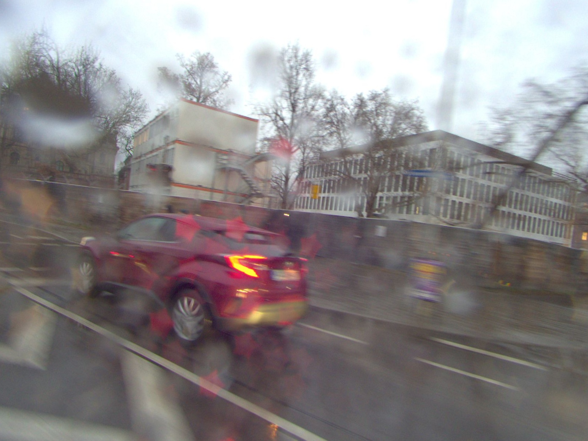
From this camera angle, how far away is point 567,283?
17.3 meters

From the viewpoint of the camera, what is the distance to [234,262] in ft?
13.4

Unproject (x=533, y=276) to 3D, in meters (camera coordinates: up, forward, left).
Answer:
(-2.26, 15.15, -9.97)

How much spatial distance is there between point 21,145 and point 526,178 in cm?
1588

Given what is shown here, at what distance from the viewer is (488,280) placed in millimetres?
13716

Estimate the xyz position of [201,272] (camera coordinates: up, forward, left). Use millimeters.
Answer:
(-578, 4144, 1059)

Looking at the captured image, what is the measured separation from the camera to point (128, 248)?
5.11m

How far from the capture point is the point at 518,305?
436 inches

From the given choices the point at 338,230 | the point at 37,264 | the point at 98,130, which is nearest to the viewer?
the point at 37,264

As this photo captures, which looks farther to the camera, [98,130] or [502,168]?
[98,130]

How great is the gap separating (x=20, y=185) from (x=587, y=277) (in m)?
23.2

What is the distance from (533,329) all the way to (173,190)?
72.0 feet

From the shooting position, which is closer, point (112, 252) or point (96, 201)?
point (112, 252)

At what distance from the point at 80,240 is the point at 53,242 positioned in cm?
37

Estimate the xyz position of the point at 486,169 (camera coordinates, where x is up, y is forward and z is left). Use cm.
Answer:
(232, 1741, -913)

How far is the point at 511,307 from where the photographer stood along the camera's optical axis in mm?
10535

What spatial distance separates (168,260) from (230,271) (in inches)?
39.6

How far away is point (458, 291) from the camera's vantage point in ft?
46.4

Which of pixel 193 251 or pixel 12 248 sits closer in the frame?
pixel 193 251

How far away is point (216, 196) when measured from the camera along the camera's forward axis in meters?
26.5

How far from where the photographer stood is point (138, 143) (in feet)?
121

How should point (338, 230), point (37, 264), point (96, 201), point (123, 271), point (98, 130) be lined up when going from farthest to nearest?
point (98, 130) → point (96, 201) → point (338, 230) → point (37, 264) → point (123, 271)

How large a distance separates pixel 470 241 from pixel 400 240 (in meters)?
2.69
